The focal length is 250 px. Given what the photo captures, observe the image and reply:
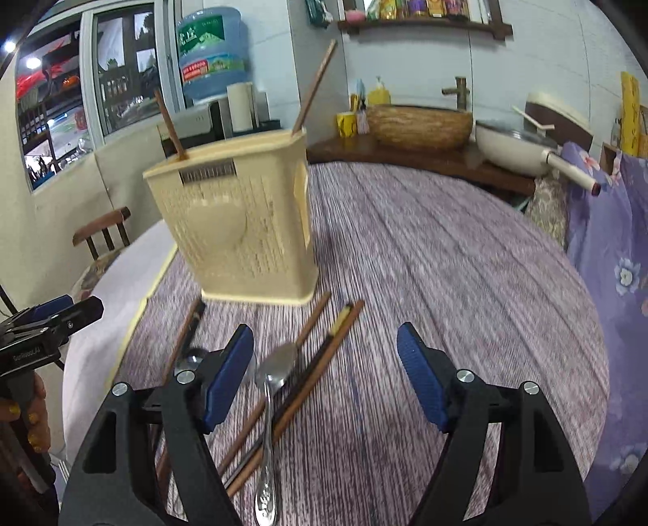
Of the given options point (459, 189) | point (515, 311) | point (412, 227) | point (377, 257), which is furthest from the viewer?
point (459, 189)

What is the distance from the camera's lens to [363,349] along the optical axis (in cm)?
19.7

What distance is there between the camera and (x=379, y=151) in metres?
0.720

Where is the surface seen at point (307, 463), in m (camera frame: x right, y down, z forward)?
(-0.011, 0.135, 0.125)

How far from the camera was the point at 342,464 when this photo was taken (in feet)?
0.405

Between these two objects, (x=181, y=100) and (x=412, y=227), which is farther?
(x=181, y=100)

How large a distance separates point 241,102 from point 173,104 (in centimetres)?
46.0

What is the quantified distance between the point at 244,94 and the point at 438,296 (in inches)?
30.65

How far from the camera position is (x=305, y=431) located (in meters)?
0.145

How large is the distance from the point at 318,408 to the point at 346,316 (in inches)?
3.47

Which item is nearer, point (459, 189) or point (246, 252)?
point (246, 252)

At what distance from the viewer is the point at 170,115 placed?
79.2cm

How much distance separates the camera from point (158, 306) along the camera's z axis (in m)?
0.257

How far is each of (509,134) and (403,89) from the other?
61.5 centimetres

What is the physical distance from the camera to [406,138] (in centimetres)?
65.9

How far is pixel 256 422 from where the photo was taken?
5.93 inches

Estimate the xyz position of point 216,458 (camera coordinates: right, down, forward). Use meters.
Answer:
(-0.078, 0.143, 0.125)

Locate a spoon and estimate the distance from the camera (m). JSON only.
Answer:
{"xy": [273, 389], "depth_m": 0.165}
